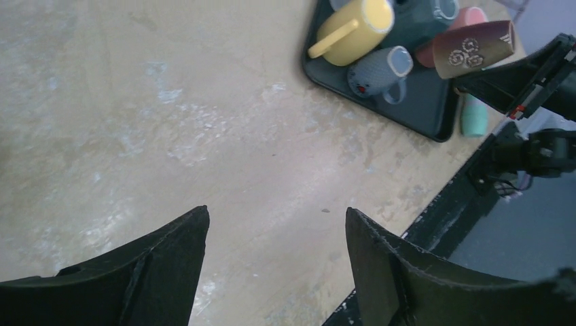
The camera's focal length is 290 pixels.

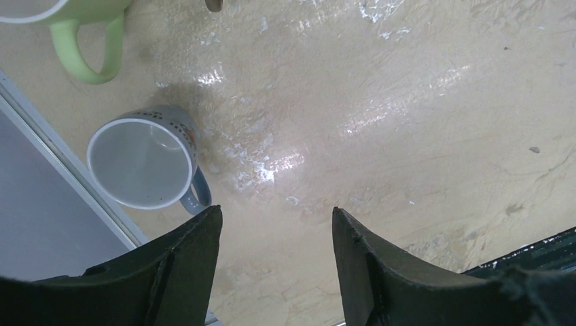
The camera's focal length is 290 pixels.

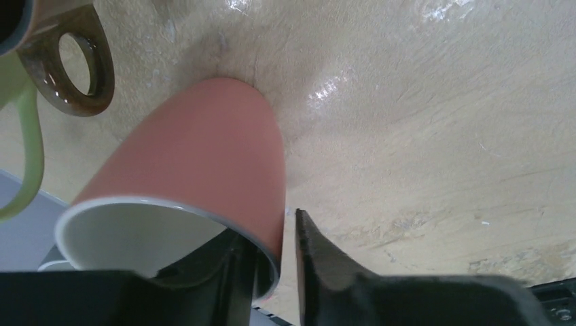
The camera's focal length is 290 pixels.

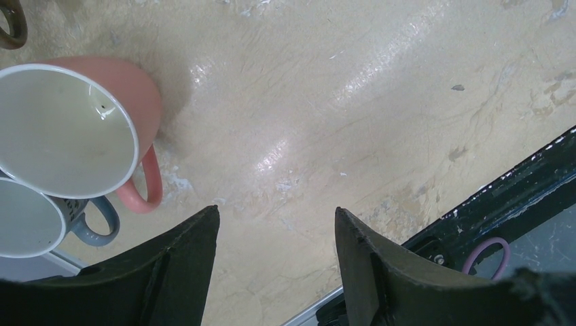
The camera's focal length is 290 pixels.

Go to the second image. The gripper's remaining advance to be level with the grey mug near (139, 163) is 0.072 m.
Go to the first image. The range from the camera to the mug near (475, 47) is 0.375 m.
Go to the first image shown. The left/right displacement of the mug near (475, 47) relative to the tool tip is 0.247 m to the right.
